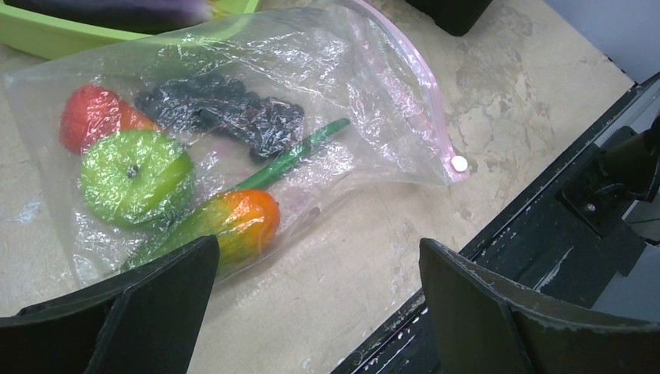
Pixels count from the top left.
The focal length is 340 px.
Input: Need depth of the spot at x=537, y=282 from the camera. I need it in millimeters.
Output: That's 341 millimeters.
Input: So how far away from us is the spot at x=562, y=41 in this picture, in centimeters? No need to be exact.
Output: Its depth is about 55 centimeters.
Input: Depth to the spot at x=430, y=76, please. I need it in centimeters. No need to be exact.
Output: It's about 31 centimeters away.
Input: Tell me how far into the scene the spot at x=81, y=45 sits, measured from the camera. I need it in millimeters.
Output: About 283 millimeters.
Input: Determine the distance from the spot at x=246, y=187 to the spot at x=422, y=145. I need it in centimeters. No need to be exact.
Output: The distance is about 16 centimeters.
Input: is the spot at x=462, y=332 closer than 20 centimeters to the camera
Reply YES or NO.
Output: YES
